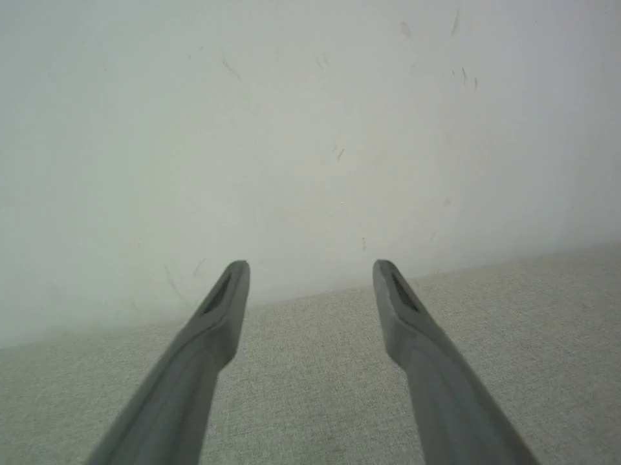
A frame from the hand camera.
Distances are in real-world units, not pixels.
* **est. distance the spot at (220, 312) to the spot at (174, 66):** 338 mm
* **camera-to-spot at (174, 66) distance:** 328 mm
* **the spot at (220, 312) depth estimate:** 79 mm
* **depth at the spot at (22, 98):** 315 mm
